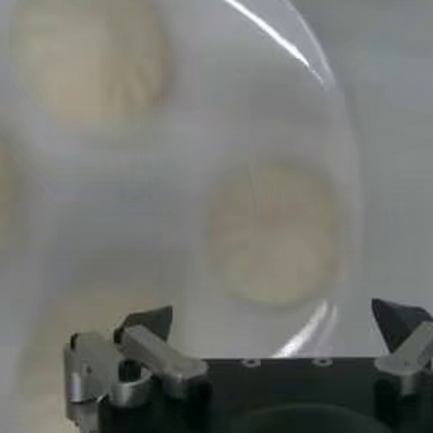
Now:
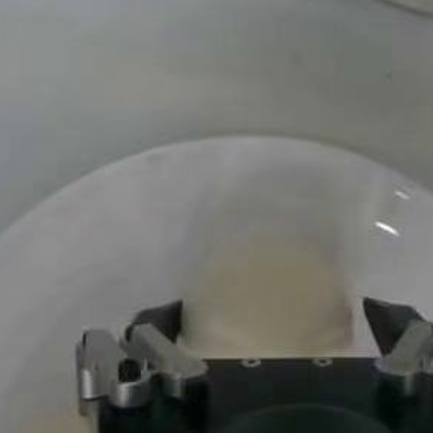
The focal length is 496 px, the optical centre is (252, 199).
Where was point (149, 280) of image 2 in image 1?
out of view
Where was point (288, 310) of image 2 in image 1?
[118, 45]
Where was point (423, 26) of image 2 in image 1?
out of view
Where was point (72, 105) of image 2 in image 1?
out of view
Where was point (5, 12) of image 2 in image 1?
out of view
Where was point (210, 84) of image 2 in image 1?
out of view
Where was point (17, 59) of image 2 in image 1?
out of view
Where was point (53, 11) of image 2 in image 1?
out of view
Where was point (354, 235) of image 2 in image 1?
out of view
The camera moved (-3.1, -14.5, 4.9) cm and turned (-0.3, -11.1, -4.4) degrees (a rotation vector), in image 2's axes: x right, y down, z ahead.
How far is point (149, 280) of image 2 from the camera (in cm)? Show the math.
Same point in image 1: out of view, so can't triangulate
Estimated depth ≈ 22.2 cm
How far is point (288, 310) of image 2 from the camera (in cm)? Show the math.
Same point in image 1: (118, 45)
Lens distortion: small
With the camera's turn undone = (118, 45) rotated by (0.3, 11.1, 4.4) degrees = (229, 41)
Disparity in y = 41 − 310 = -269 px
Pixels from centre = 41 − 199 = -158 px
Depth = (focal length × move down − pixels from centre × move ahead) ÷ disparity = (496 × (-14.5) − (-158) × 4.9) ÷ (-269) = (-7192 − (-774.2)) ÷ (-269) = -6417.8 ÷ (-269) = 23.9 cm
